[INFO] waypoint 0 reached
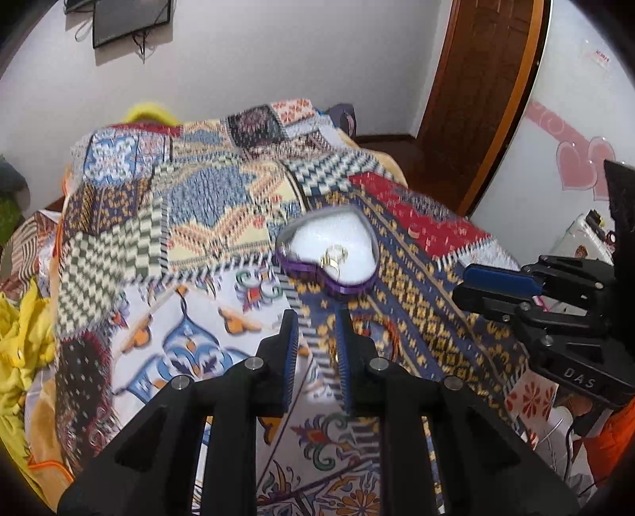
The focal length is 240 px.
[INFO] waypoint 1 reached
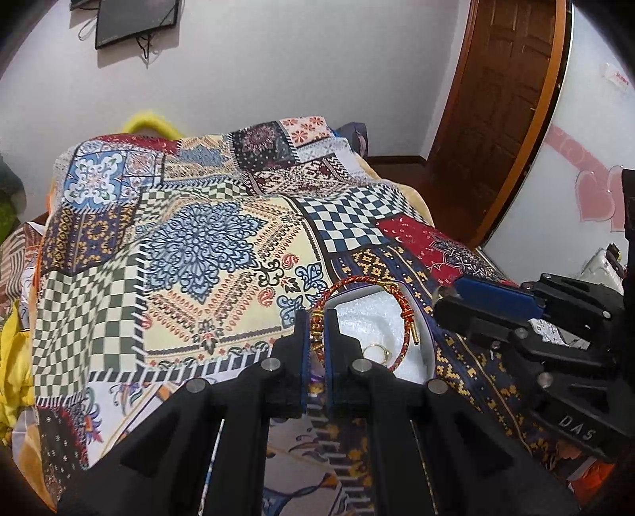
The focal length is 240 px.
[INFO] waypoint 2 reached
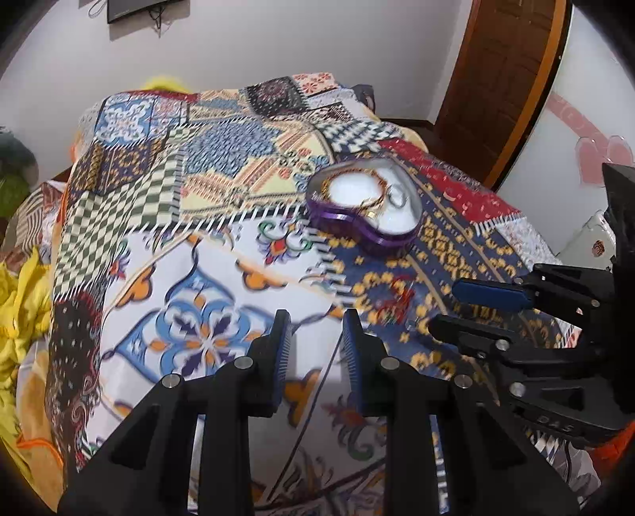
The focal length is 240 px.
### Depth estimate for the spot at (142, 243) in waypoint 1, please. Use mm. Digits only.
202

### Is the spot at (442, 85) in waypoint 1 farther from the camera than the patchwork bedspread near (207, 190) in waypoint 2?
Yep

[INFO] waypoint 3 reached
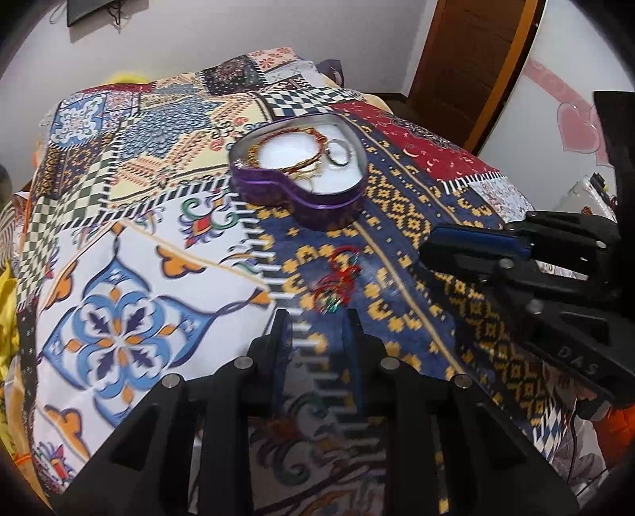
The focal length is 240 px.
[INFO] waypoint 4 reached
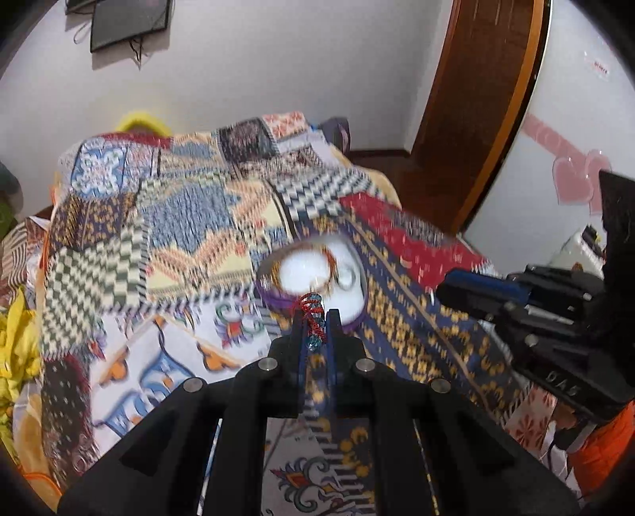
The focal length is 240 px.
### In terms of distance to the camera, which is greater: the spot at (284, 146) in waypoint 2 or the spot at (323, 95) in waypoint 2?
spot at (323, 95) in waypoint 2

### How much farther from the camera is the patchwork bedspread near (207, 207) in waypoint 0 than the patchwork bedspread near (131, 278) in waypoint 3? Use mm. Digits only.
152

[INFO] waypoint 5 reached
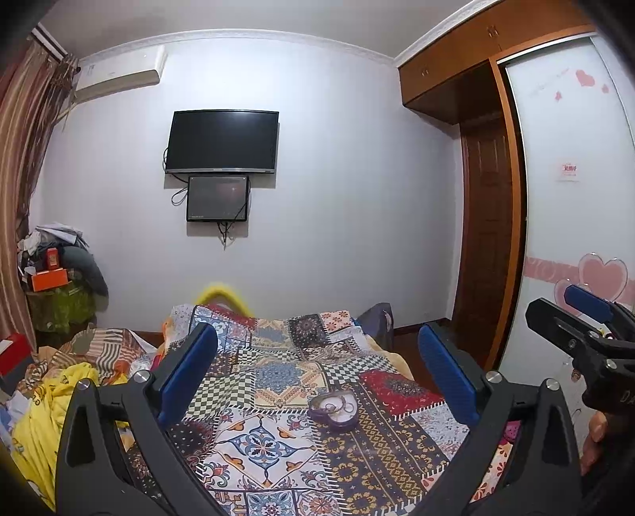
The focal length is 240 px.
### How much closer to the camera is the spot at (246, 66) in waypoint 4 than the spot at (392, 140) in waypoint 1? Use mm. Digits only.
740

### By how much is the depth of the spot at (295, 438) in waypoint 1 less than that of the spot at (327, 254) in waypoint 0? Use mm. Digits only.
101

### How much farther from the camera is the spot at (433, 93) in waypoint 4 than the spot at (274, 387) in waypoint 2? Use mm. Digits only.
1441

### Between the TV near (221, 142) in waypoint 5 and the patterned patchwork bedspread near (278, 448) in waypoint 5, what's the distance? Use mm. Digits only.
1578

